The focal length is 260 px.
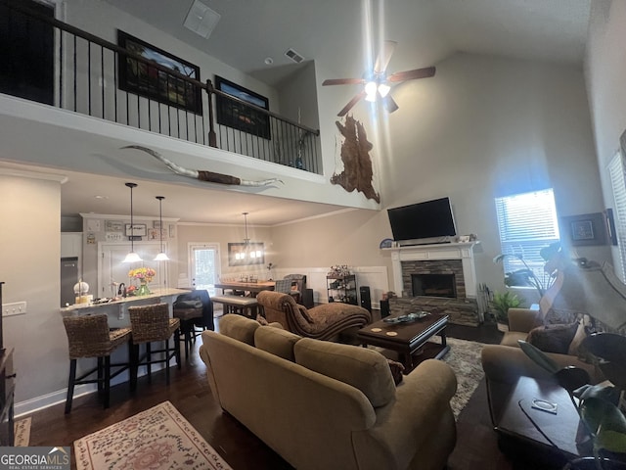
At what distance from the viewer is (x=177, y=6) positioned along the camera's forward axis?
13.5 feet

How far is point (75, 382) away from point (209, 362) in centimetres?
167

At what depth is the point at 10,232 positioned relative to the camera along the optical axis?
2686 mm

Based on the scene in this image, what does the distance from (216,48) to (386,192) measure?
188 inches

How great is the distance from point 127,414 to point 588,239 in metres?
6.54

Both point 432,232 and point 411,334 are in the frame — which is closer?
point 411,334

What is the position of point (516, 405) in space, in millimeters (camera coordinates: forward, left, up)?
(1517, -1210, -1012)

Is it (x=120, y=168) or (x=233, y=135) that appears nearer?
(x=120, y=168)

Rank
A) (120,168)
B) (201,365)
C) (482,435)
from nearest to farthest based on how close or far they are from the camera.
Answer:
1. (482,435)
2. (120,168)
3. (201,365)

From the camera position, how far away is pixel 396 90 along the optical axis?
20.8 ft

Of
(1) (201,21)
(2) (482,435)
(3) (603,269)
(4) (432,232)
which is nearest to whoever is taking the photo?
(3) (603,269)

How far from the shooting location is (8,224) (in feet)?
8.80

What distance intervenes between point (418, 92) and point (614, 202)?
437 cm

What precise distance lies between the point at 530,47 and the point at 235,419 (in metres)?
6.45

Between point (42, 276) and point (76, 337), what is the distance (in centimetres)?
79

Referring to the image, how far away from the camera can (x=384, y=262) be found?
641 cm

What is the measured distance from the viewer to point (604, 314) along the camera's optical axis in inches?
40.1

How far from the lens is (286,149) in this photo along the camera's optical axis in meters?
6.23

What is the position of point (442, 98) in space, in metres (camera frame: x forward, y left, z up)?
(5.62, -2.85, 3.00)

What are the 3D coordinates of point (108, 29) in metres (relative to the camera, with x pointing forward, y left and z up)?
(4.01, 3.21, 3.21)

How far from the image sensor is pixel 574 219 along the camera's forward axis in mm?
4082

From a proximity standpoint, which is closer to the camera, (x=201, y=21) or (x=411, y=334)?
(x=411, y=334)

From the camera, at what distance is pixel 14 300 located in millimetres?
2674
